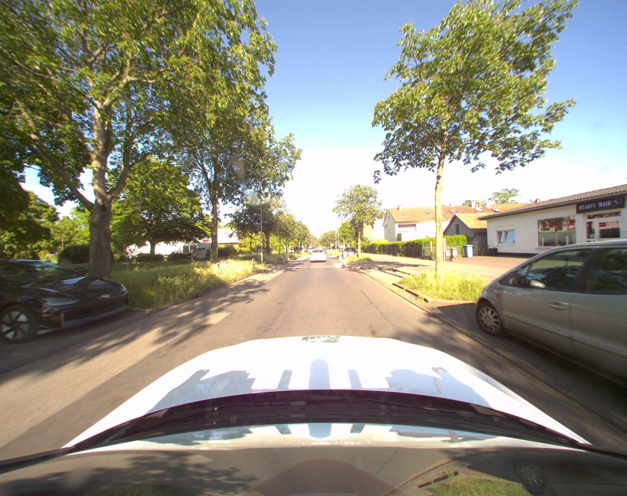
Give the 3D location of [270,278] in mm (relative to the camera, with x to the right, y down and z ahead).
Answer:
(-2568, 1690, 12772)

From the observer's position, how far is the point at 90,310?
4918 mm

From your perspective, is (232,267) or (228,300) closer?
(228,300)

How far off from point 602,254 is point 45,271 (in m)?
9.59

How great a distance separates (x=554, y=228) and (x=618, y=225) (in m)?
5.54

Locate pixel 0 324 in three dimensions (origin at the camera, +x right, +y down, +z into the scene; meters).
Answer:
(-5.78, 1.39, 4.26)

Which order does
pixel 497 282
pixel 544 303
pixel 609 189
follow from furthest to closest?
pixel 609 189
pixel 497 282
pixel 544 303

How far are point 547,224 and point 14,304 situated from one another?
23.2 metres

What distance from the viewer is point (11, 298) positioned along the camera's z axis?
169 inches

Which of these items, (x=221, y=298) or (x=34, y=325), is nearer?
(x=34, y=325)

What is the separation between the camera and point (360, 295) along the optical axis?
24.5 ft

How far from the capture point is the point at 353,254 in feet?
85.6

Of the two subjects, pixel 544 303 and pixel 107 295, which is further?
pixel 107 295

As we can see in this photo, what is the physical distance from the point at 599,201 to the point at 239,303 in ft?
59.1

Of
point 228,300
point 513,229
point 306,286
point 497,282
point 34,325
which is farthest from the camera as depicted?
point 513,229

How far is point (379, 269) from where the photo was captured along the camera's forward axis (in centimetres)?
1570

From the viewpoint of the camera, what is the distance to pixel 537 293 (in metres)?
3.06

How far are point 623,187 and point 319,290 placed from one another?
16771mm

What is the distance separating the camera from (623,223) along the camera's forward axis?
11265 millimetres

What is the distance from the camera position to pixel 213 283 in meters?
9.53

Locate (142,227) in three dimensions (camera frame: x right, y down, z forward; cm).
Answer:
(-1686, -181, 2255)

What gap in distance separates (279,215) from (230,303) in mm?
29191

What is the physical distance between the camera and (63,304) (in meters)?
4.47
